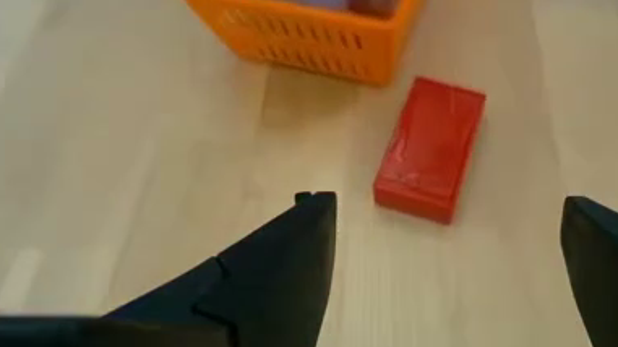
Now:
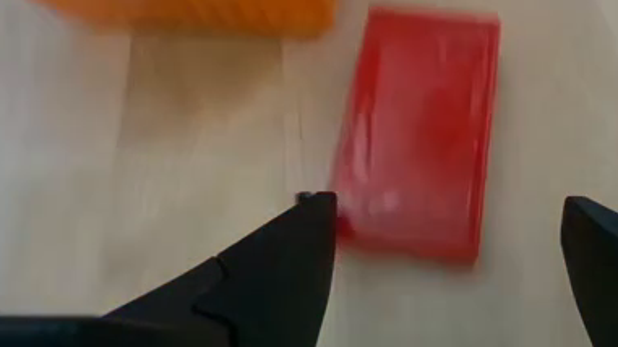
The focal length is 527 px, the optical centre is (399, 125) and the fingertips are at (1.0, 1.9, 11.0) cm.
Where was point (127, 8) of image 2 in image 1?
[275, 54]
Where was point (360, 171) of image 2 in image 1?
[398, 161]
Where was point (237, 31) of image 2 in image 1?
[333, 76]
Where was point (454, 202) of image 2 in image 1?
[444, 186]
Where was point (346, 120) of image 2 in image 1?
[393, 136]
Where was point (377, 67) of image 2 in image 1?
[414, 110]
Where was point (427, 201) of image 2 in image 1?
[430, 183]
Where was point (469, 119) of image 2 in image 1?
[460, 144]
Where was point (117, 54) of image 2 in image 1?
[260, 77]
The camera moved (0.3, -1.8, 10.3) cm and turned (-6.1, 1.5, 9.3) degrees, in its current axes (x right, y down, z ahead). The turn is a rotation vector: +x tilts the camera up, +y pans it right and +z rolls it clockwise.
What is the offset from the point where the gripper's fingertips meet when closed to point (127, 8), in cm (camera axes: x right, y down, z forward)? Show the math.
Same point in image 1: (275, 54)
Lens distortion: small
With the camera's turn undone = (275, 54) rotated by (6.1, -1.5, -9.3) degrees = (243, 18)
Disparity in x = 243 − 127 = 116 px
Pixels from centre = 243 − 399 = -156 px
Depth = (focal length × move right − pixels from centre × move ahead) ÷ disparity = (527 × 0.3 − (-156) × 10.3) ÷ 116 = (158.1 − (-1606.8)) ÷ 116 = 1764.9 ÷ 116 = 15.2 cm
Right of the camera = (x − centre x) × depth ÷ focal length = (127 − 399) × 15.2 ÷ 527 = -7.8 cm
Down from the camera = (y − centre y) × depth ÷ focal length = (8 − 125) × 15.2 ÷ 527 = -3.4 cm
From the fingertips = (right, down, depth) − fingertips = (-7.8, -3.4, 15.2) − (1.0, 1.9, 11.0) = (-8.8, -5.3, 4.2) cm
Between the fingers? no
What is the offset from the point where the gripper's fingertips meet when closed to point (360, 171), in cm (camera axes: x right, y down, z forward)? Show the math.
Same point in image 1: (398, 161)
Lens distortion: small
With the camera's turn undone = (398, 161) rotated by (6.1, -1.5, -9.3) degrees = (386, 106)
Disparity in y = 106 − 171 = -65 px
Pixels from centre = 106 − 125 = -19 px
Depth = (focal length × move down − pixels from centre × move ahead) ÷ disparity = (527 × (-1.8) − (-19) × 10.3) ÷ (-65) = (-948.6 − (-195.7)) ÷ (-65) = -752.9 ÷ (-65) = 11.6 cm
Right of the camera = (x − centre x) × depth ÷ focal length = (360 − 399) × 11.6 ÷ 527 = -0.9 cm
Down from the camera = (y − centre y) × depth ÷ focal length = (171 − 125) × 11.6 ÷ 527 = 1.0 cm
From the fingertips = (right, down, depth) − fingertips = (-0.9, 1.0, 11.6) − (1.0, 1.9, 11.0) = (-1.9, -0.9, 0.6) cm
Between the fingers? maybe
